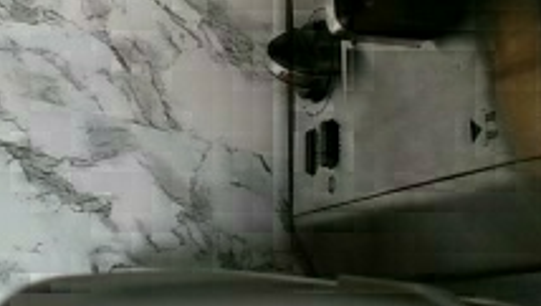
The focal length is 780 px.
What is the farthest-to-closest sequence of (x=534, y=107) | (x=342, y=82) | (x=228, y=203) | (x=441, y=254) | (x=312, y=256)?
(x=228, y=203) → (x=312, y=256) → (x=342, y=82) → (x=441, y=254) → (x=534, y=107)

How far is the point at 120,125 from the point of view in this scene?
0.304 metres

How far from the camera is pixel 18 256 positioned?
0.283 meters

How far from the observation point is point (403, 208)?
219 mm

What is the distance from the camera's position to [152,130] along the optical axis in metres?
0.308

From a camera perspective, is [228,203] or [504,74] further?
[228,203]

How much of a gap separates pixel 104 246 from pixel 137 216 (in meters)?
0.017

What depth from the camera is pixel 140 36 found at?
312 millimetres

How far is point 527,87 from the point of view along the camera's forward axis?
177mm

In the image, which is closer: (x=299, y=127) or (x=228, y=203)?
(x=299, y=127)

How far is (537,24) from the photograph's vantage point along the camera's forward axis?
17.7cm

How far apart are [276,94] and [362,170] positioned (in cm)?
9.4

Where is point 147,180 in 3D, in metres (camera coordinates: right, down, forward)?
(-0.048, 0.011, 0.303)

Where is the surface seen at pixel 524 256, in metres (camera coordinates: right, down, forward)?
(0.058, 0.024, 0.185)

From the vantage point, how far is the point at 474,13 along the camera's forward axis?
0.628ft

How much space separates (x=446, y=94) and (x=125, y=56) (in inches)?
5.99

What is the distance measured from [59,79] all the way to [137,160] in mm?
44

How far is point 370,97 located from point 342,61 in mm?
24

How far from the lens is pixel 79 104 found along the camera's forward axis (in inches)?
11.81

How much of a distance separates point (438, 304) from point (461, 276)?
4.35 inches

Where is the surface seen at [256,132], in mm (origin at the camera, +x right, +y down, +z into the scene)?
(-6, -8, 321)

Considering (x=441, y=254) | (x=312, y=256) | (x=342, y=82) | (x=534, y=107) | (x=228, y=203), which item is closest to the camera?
(x=534, y=107)

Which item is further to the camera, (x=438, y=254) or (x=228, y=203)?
(x=228, y=203)
